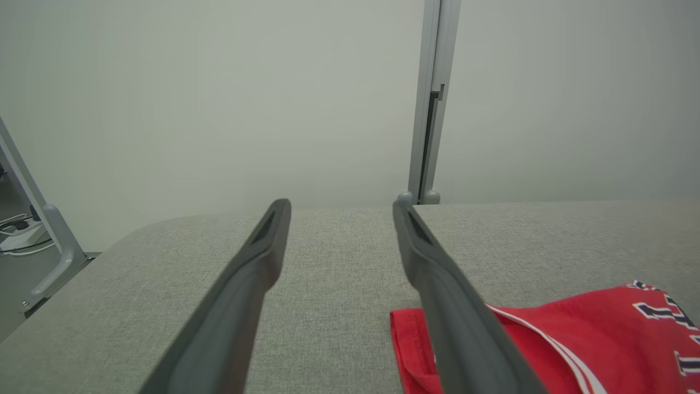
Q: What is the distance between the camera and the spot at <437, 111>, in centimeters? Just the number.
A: 60.8
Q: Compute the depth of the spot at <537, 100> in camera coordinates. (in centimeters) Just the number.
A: 59.1
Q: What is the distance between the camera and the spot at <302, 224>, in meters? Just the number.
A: 0.379
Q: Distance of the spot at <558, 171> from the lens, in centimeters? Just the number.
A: 67.0
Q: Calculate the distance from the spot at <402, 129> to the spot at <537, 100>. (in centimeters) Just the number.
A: 30.6
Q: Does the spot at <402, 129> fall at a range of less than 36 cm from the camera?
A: no
